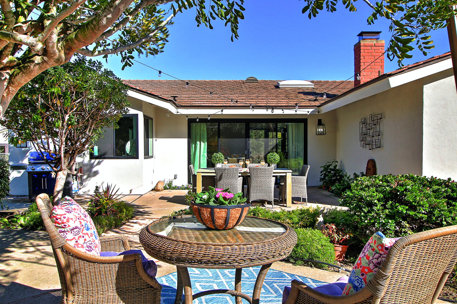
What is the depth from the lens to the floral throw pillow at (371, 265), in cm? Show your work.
Edges: (383, 234), (342, 295)
Physical size across the line of sight ≈ 39.2 cm
Size in pixels = √((383 - 342)² + (295 - 234)²) = 73 px
Focal length ≈ 290 px
Depth = focal length × physical size / size in pixels = 290 × 39.2 / 73 = 155.7 cm
